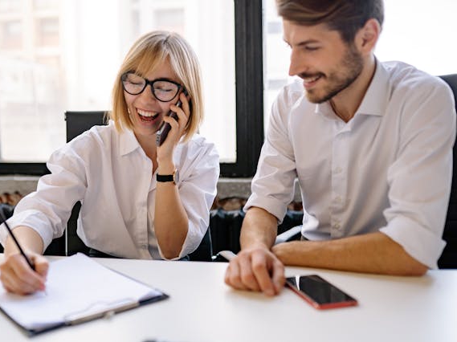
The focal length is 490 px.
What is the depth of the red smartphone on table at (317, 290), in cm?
93.8
